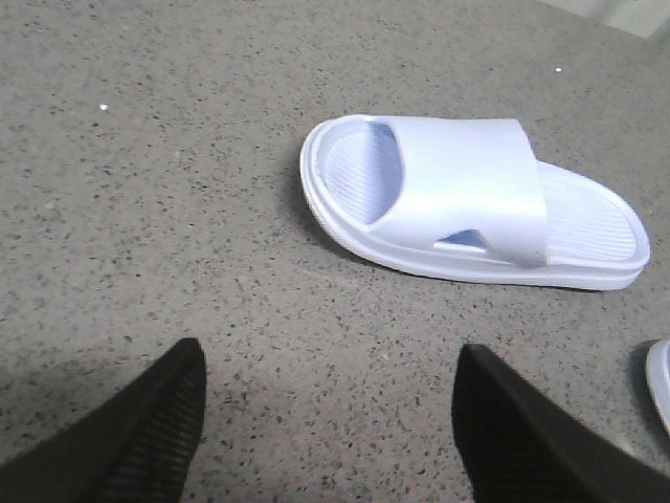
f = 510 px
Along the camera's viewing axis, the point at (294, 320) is 9.6 inches out.
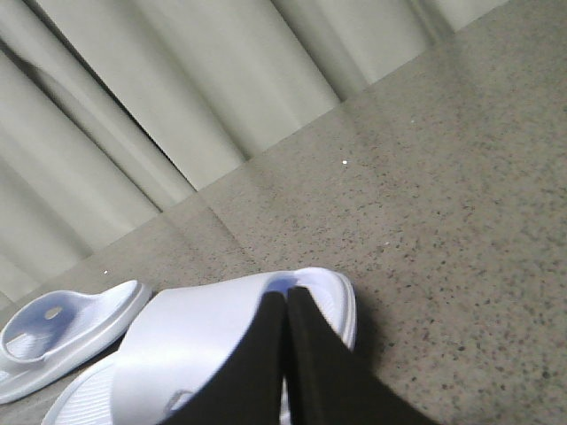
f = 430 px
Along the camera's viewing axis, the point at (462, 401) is 6.7 inches out.
